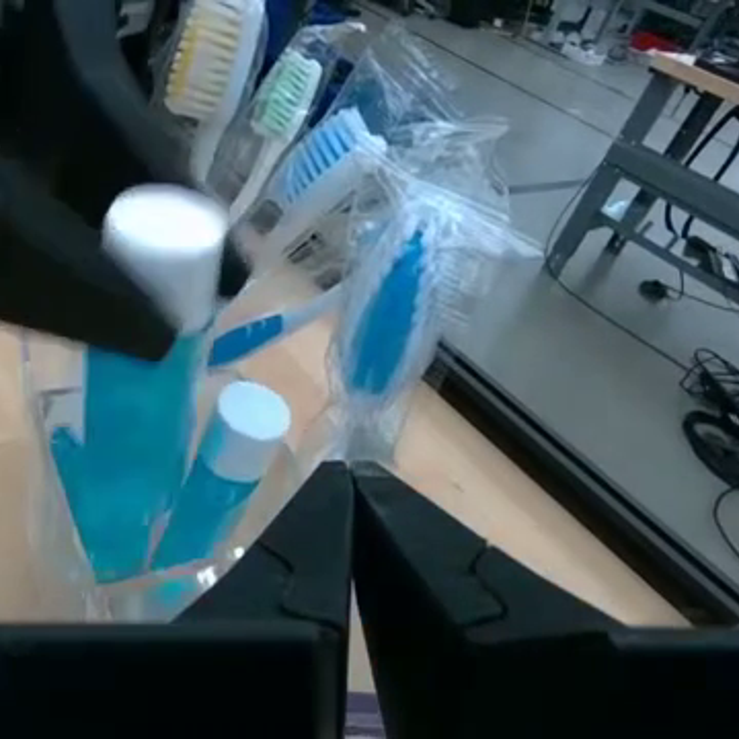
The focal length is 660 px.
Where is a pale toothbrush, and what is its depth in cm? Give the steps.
Position in the image: (212, 60)
Endpoints: (168, 73), (243, 94)
Apparent size = √((243 − 168)² + (94 − 73)²) = 78 px
True size ≈ 1.8 cm
Depth = focal length × true size ÷ apparent size = 660 × 1.8 ÷ 78 = 15.2 cm
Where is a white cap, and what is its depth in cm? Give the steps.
Position in the image: (167, 224)
Endpoints: (129, 190), (217, 287)
Apparent size = √((217 − 129)² + (287 − 190)²) = 131 px
True size ≈ 2.6 cm
Depth = focal length × true size ÷ apparent size = 660 × 2.6 ÷ 131 = 13.1 cm
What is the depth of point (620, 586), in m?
0.30
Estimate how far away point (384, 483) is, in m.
0.09
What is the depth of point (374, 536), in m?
0.08
